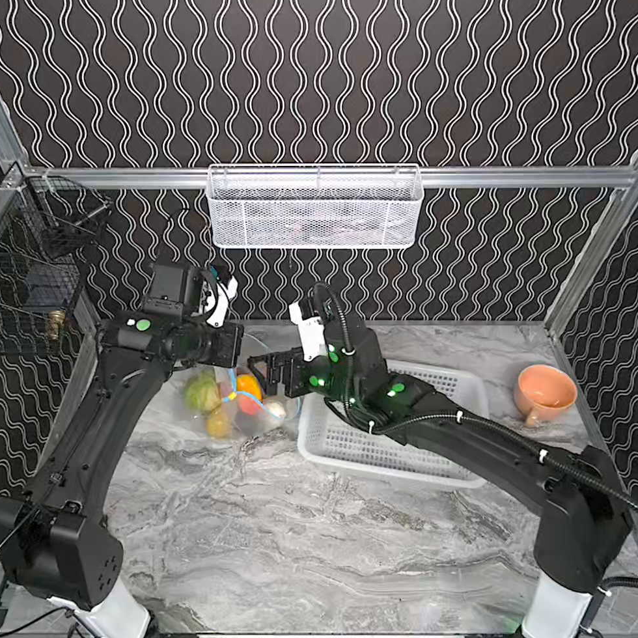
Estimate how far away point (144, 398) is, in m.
0.533
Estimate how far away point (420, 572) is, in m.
0.855
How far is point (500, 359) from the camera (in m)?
1.170
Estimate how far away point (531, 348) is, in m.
1.182
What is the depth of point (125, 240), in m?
1.090
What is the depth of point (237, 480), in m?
0.959
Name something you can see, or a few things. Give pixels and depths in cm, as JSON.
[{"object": "green cabbage", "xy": [203, 390], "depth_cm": 100.2}, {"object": "yellow potato", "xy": [220, 423], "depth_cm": 96.4}, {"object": "brass fitting in basket", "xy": [55, 317], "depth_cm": 82.9}, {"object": "orange ceramic cup", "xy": [541, 392], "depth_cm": 106.5}]
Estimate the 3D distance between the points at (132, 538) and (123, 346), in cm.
49.8
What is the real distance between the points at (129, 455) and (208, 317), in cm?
46.5
